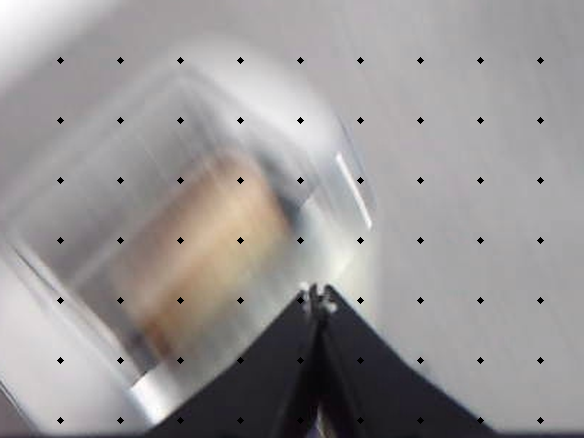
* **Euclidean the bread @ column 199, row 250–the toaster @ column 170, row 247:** 0.019 m.
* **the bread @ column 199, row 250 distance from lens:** 0.394 m.
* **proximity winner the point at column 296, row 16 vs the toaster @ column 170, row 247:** The toaster @ column 170, row 247.
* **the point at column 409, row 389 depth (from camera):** 0.091 m.
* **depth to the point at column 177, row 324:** 0.373 m.
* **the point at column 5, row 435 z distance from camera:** 0.537 m.
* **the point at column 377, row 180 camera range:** 0.625 m.
